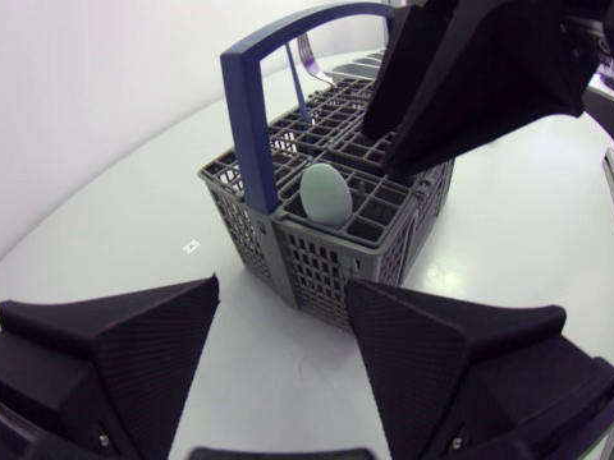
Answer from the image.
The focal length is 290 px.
Q1. What distance is the surface at <399, 21> from the camera at (centimetres)?
A1. That's 12.1 cm.

Q2. What's the depth of the surface at <316, 173> in this frame (centimetres)?
A2. Its depth is about 13.6 cm.

Q3. In this image, is the surface at <435, 101> over 20 cm away from the camera? Return a boolean.
A3. false

Q4. The surface at <202, 137> vs the surface at <426, 184>: how much deeper into the scene is the first (centimetres)?
A4. It's 35.4 cm farther away.

